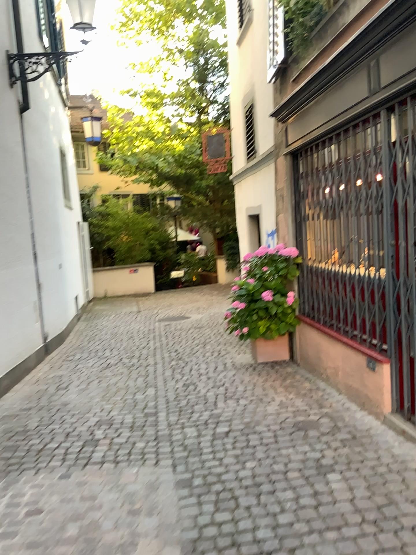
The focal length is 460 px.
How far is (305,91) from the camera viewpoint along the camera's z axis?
3912 mm

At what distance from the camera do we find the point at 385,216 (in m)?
3.06

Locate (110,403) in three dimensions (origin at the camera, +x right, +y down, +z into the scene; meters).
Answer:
(-0.88, 1.20, 4.21)

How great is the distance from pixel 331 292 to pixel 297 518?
2186 mm

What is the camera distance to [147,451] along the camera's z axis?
3180 mm

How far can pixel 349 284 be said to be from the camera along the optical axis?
12.2 ft

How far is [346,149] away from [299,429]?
6.95 feet

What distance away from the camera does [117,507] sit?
2.48 meters

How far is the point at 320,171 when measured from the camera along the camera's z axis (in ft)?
13.3

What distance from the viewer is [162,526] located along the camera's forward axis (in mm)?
2289

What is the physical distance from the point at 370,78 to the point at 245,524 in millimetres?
2742

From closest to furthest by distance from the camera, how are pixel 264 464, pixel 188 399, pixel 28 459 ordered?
pixel 264 464
pixel 28 459
pixel 188 399

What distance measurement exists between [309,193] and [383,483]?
268 cm

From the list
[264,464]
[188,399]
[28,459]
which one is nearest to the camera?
[264,464]

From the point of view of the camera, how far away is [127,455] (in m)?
3.12

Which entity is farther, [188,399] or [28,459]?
[188,399]

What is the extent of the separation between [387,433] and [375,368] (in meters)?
0.44

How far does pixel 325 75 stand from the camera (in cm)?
348

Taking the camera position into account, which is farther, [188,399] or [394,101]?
[188,399]

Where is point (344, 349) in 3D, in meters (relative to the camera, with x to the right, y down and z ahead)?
(1.14, 0.64, 3.83)

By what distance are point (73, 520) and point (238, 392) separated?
2153mm

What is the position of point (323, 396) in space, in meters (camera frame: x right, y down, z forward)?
(0.99, 1.07, 3.94)
